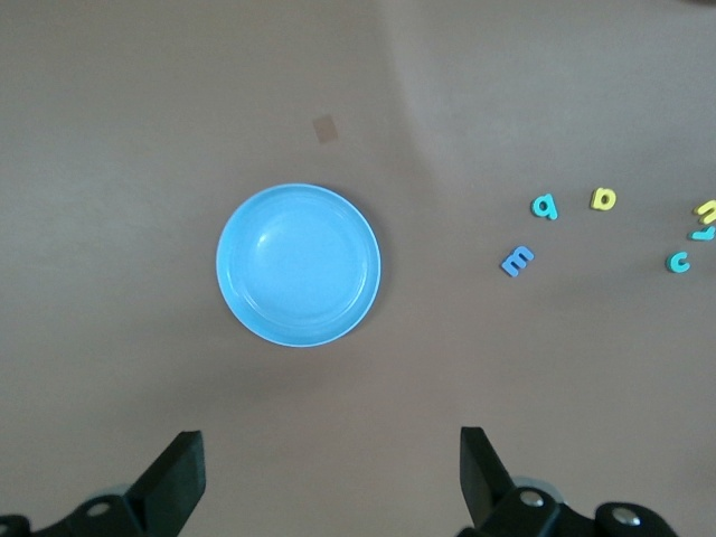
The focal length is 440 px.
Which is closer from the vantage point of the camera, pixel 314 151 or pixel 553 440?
pixel 314 151

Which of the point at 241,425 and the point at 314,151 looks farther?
the point at 241,425

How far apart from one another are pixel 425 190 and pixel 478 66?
0.505 feet

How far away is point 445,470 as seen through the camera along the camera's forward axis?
0.587m

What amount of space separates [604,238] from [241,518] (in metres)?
0.614

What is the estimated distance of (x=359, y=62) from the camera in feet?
1.652

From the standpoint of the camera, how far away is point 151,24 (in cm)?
50.1

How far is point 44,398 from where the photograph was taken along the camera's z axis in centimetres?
58.1

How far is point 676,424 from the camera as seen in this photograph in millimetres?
570

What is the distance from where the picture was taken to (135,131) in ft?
1.710

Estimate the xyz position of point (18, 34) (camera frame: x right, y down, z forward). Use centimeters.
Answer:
(-40.1, -28.0, 50.5)

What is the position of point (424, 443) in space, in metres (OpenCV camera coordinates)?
(0.085, 0.229, 0.581)

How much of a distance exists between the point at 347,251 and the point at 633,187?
1.168 ft

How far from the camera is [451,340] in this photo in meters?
0.557

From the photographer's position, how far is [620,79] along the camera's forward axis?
50.1 centimetres

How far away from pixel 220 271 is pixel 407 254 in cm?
22.8

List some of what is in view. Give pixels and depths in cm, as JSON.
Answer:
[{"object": "blue plate", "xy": [297, 263], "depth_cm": 53.9}]
